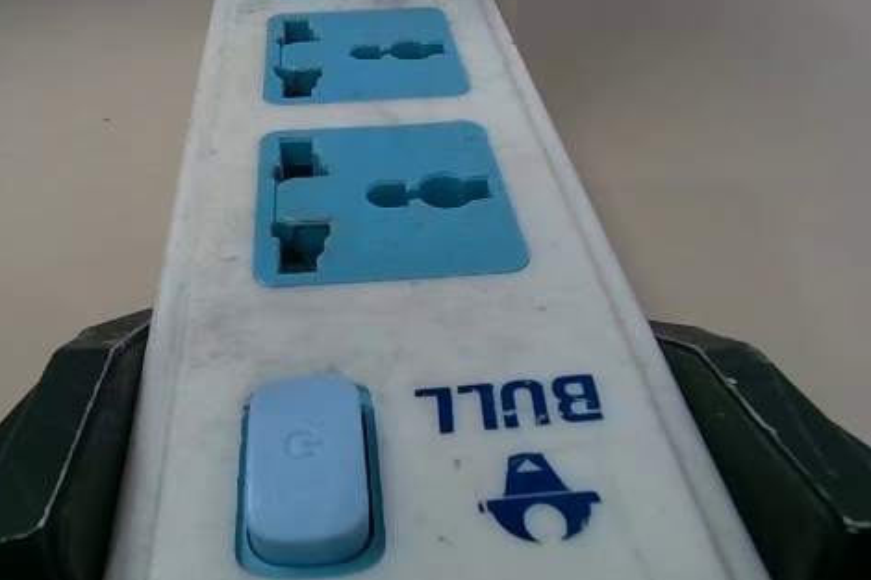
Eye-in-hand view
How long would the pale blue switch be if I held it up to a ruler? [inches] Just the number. 0.7
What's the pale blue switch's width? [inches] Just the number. 0.4
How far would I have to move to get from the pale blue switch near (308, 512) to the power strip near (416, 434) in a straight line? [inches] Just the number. 0.5
